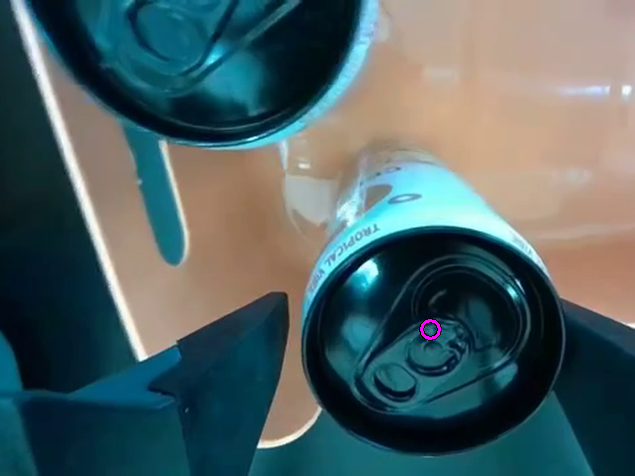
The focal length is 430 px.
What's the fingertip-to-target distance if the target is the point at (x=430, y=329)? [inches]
1.0 in.
